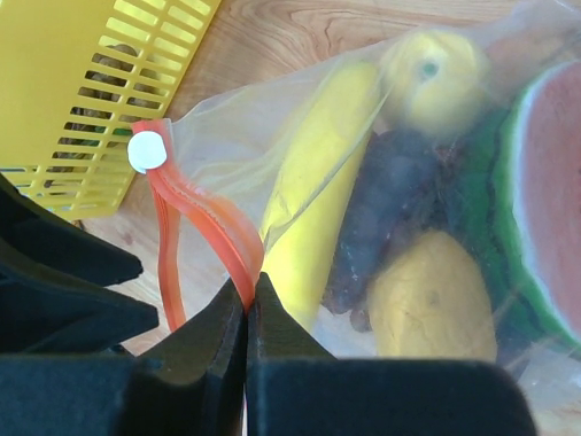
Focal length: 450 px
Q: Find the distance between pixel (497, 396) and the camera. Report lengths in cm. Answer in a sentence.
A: Relative to the camera, pixel (497, 396) sits at a depth of 3.2 centimetres.
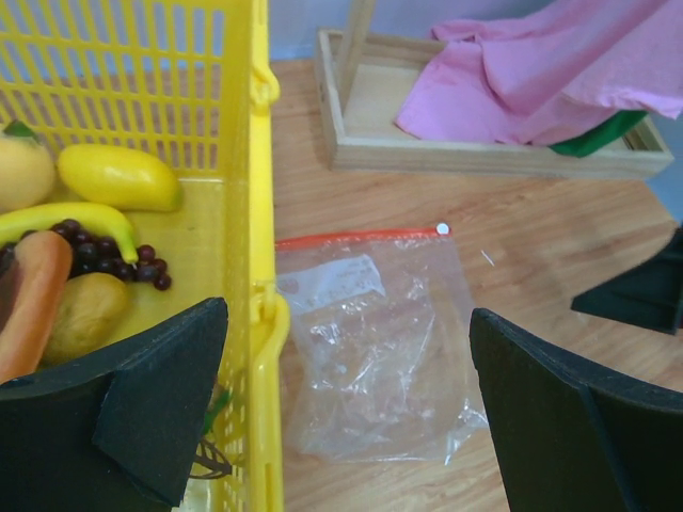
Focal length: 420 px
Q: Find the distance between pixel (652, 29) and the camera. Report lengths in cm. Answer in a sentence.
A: Relative to the camera, pixel (652, 29) sits at a depth of 39.0 centimetres.
